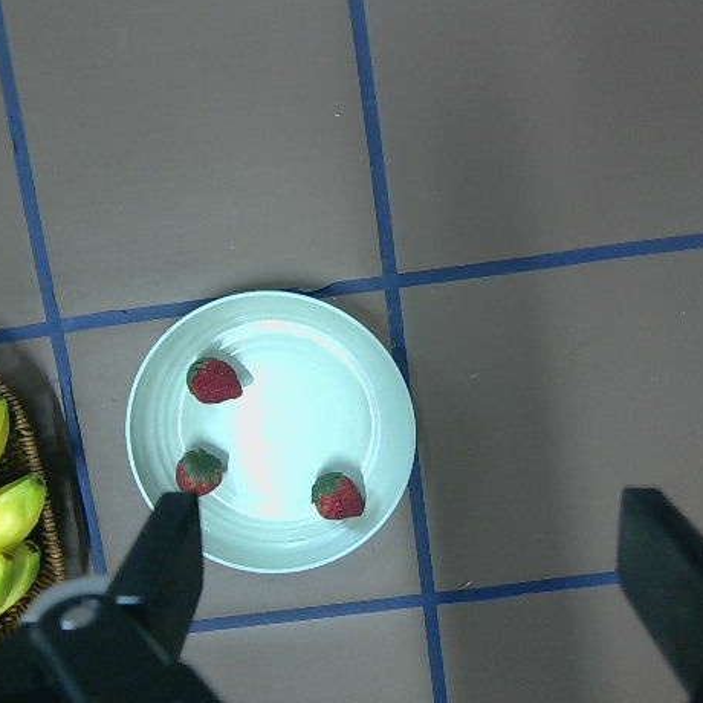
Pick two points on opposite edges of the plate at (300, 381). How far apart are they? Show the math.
Real span ≈ 19.7 cm
Edge pixels: (167, 332), (379, 528)
Span in pixels = √((379 - 167)² + (528 - 332)²) = 289 px
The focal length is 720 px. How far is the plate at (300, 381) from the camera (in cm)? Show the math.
Depth = focal length · real span / span in pixels = 720 · 19.7 / 289 = 49.1 cm
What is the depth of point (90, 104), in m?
0.473
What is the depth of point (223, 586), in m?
0.526
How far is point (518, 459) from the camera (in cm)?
50.8
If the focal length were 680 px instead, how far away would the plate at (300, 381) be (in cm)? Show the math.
Depth = focal length · real span / span in pixels = 680 · 19.7 / 289 = 46.4 cm
